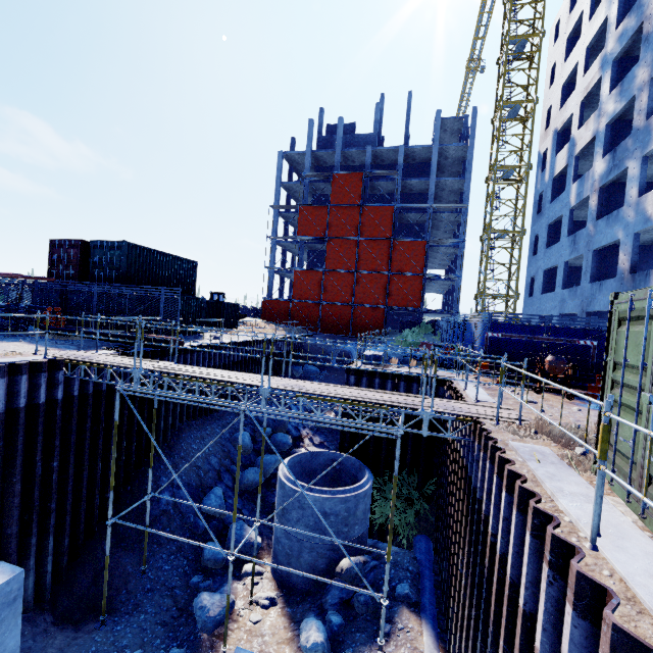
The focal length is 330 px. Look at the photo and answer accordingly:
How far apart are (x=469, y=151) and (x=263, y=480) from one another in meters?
40.7

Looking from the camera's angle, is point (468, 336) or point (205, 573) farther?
point (468, 336)

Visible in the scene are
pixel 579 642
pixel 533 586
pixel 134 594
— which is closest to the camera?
pixel 579 642

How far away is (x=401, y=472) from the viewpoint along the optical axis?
43.2ft

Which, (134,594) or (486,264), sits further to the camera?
(486,264)

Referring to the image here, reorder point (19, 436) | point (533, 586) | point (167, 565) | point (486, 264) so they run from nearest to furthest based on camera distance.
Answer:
point (533, 586)
point (19, 436)
point (167, 565)
point (486, 264)

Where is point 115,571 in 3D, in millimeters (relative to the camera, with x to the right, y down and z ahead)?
(-7199, 8385, 11156)

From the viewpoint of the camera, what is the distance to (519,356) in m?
13.3

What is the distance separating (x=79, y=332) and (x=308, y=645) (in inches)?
571

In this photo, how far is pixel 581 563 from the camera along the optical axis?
285 cm

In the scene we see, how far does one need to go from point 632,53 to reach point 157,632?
37443mm

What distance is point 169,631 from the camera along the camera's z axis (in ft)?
31.2

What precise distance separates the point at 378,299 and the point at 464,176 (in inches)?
792

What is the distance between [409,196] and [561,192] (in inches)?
734

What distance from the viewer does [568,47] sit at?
92.9ft

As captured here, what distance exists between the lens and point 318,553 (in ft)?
33.7

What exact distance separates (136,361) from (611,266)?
27317 mm

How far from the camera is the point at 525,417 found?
757 cm

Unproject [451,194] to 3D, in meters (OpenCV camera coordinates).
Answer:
(16.51, -17.45, 43.12)

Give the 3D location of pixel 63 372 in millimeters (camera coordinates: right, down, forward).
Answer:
(-8173, 1444, 10156)

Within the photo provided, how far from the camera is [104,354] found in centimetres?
1127

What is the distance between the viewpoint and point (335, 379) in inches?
1112

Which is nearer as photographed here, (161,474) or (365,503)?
(365,503)
